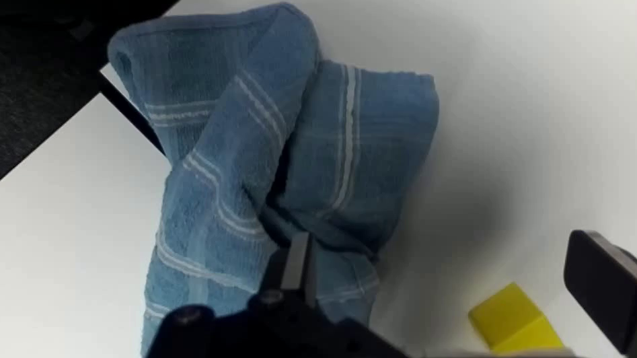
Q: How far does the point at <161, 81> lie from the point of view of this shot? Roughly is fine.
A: Roughly 29 cm.
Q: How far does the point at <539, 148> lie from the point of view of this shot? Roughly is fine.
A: Roughly 35 cm.
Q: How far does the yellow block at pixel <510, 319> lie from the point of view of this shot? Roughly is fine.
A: Roughly 35 cm.
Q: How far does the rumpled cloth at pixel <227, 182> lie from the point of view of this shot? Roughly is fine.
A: Roughly 25 cm.
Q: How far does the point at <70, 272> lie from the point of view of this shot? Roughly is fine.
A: Roughly 35 cm.
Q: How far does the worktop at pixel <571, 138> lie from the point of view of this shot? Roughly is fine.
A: Roughly 35 cm.
